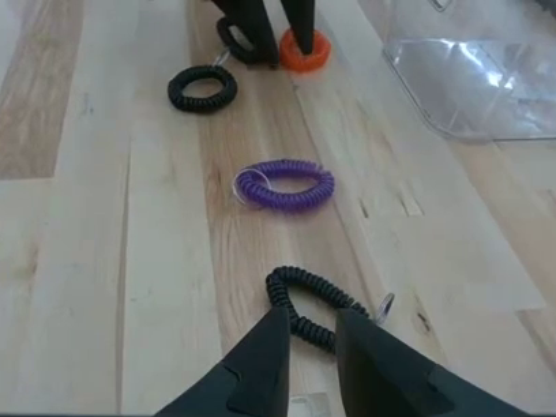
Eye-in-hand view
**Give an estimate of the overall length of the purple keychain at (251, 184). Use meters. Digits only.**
0.060

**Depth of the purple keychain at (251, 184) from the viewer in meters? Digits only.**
0.260

